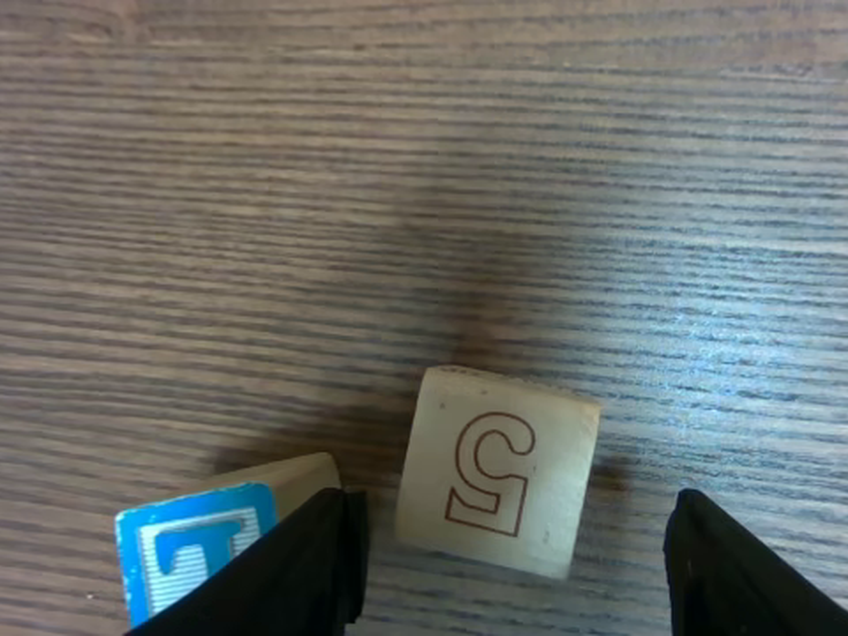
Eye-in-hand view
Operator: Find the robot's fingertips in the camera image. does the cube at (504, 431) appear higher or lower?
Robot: higher
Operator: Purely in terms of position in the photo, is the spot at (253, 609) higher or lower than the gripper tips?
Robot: lower
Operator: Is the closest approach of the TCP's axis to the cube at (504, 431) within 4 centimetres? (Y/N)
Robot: Y
